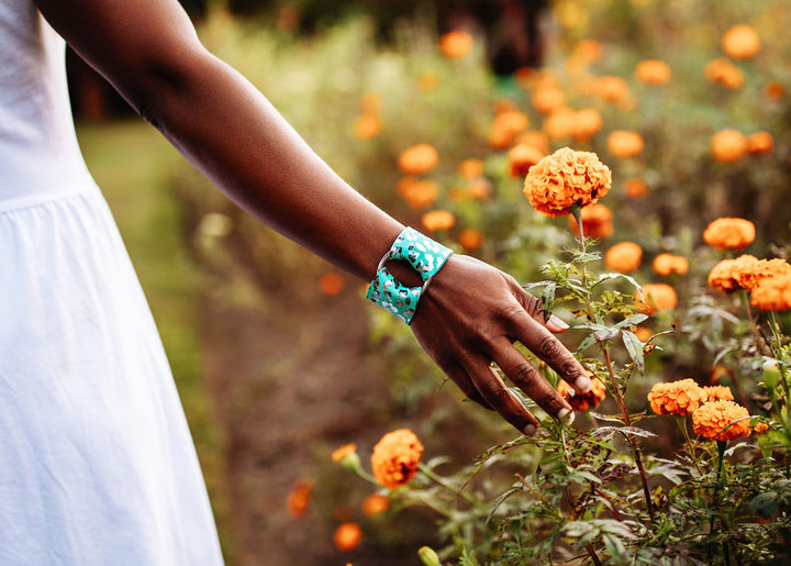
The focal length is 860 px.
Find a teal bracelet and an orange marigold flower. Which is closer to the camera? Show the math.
Teal bracelet: pixel (419, 261), depth: about 65.5 cm
Orange marigold flower: pixel (566, 181), depth: about 72.1 cm
Depths: 65.5 < 72.1
Closer to the camera: teal bracelet
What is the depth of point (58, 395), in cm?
71.0
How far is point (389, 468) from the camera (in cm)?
88.0
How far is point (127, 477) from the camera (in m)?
0.734
